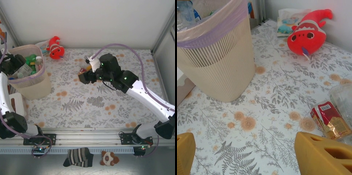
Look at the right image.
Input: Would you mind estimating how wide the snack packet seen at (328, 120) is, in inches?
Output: 2.4
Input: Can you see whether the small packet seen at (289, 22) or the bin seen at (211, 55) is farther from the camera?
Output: small packet
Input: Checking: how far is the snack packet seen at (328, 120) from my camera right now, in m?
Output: 0.350
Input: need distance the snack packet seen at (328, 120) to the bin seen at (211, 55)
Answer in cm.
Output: 32.1
